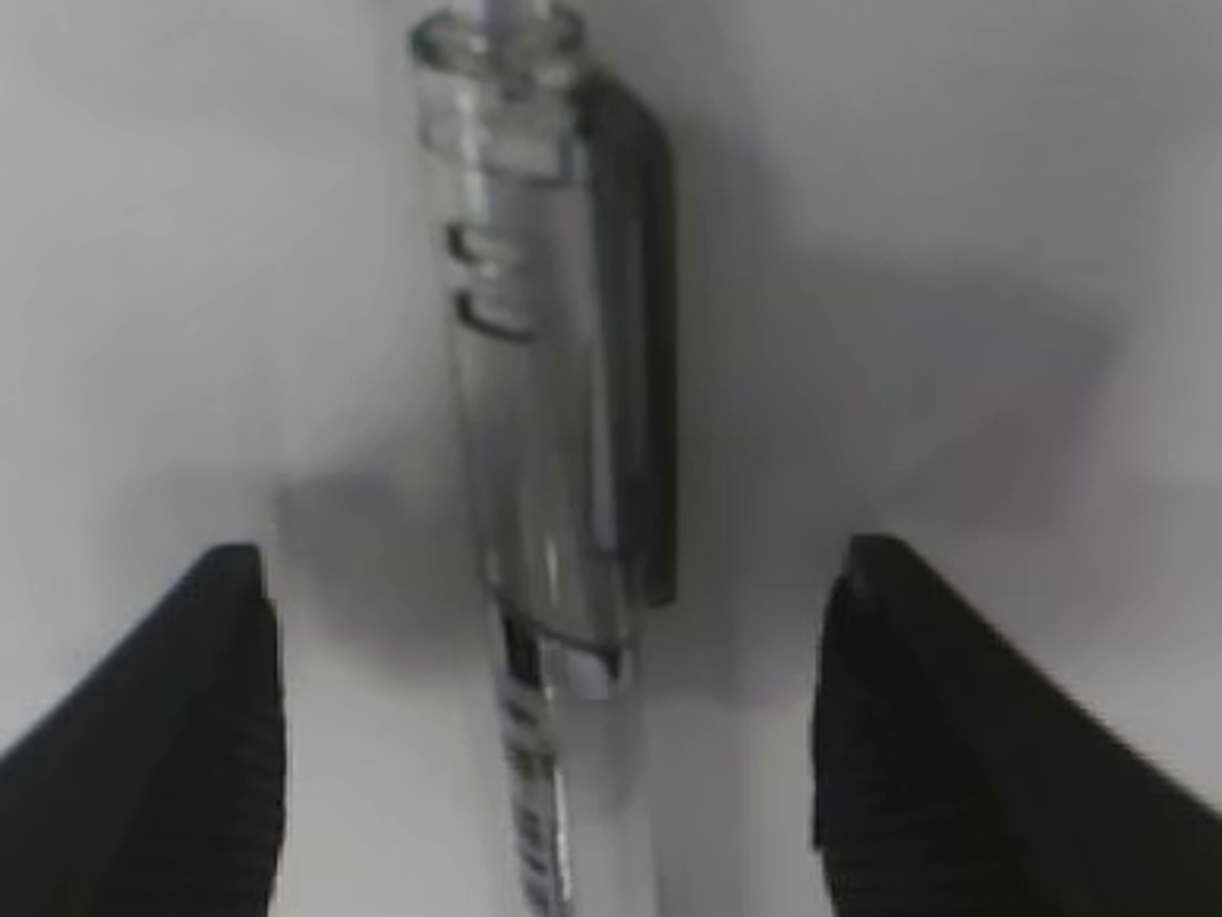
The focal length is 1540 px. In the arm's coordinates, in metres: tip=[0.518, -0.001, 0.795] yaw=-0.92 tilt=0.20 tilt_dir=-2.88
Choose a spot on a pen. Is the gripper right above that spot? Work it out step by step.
Pen: pixel (559, 606)
Going straight down, the gripper lands at: (543, 587)
Gap right in the picture ≈ 0.001 m
Gap up in the picture ≈ 0.007 m
Picture right, in the arm's axes = (cos(yaw), sin(yaw)) = (cos(-0.92), sin(-0.92)) = (0.606, -0.796)
Picture up, in the arm's axes = (-sin(yaw), cos(yaw)) = (0.796, 0.606)
Move = gap right × picture right + gap up × picture up = 0.001 × (0.606, -0.796) + 0.007 × (0.796, 0.606) = (0.006, 0.003) m
New position = tip + move = (0.518, -0.001) + (0.006, 0.003) = (0.524, 0.002) m
Distance to move = √(0.006² + 0.003²) = 0.007 m
Lined up (within 0.02 m)? 0.007 < 0.02, so yes
